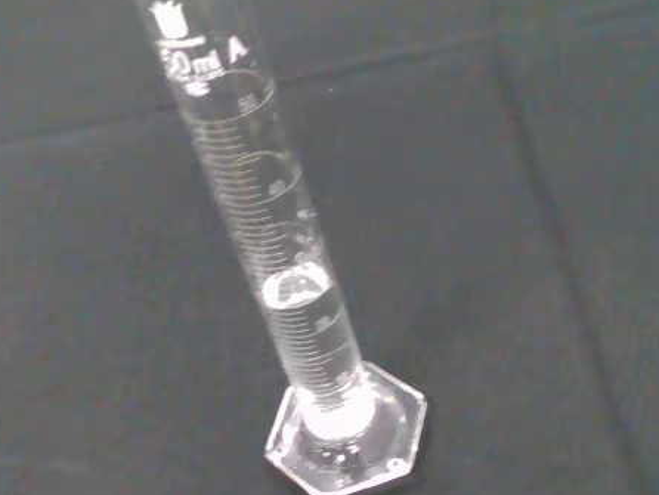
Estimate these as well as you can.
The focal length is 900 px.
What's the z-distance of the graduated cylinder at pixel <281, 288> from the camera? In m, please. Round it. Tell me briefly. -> In camera coordinates, the graduated cylinder at pixel <281, 288> has a depth of 0.28 m.
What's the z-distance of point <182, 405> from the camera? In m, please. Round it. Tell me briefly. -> In camera coordinates, point <182, 405> has a depth of 0.37 m.
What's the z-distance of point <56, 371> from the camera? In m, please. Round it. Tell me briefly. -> In camera coordinates, point <56, 371> has a depth of 0.40 m.
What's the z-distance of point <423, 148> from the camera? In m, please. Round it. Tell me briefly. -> In camera coordinates, point <423, 148> has a depth of 0.46 m.
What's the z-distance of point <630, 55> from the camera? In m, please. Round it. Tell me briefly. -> In camera coordinates, point <630, 55> has a depth of 0.48 m.
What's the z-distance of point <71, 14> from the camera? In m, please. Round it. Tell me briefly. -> In camera coordinates, point <71, 14> has a depth of 0.68 m.
